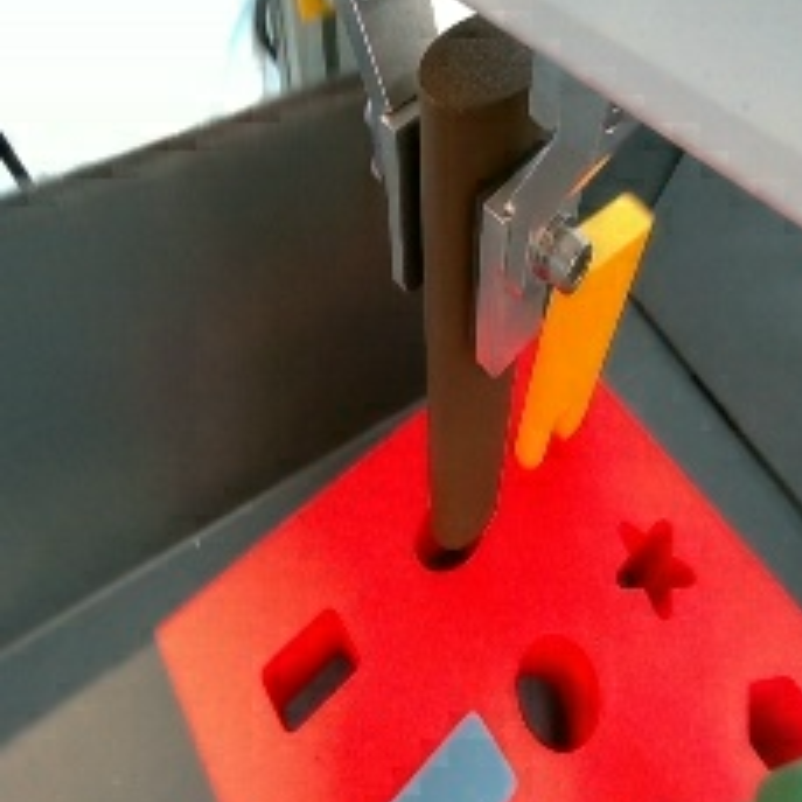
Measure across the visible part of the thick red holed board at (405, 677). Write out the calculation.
Real size ≈ 24.8 cm
Opposite edges: (202, 751), (752, 553)
Size in pixels = √((752 − 202)² + (751 − 553)²) = 585 px
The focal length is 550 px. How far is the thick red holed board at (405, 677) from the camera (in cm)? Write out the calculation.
Depth = focal length × real size ÷ size in pixels = 550 × 24.8 ÷ 585 = 23.3 cm
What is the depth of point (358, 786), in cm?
20.4
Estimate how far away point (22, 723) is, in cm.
25.0
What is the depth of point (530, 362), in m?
0.30
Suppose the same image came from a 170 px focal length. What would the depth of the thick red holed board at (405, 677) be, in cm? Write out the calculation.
Depth = focal length × real size ÷ size in pixels = 170 × 24.8 ÷ 585 = 7.2 cm
